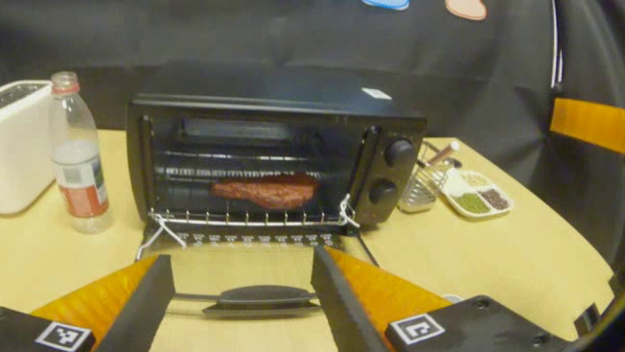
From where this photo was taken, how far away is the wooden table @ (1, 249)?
~23.9cm
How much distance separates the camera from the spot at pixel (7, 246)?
~24.8cm
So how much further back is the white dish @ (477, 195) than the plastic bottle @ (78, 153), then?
~32.4cm
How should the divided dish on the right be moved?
Keep it level so nothing spills.
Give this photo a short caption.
A gripper facing an open toaster oven
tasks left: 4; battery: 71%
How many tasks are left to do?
There are 4 tasks left to do.
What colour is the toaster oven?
Black
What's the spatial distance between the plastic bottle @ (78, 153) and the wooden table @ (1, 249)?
~21.2cm
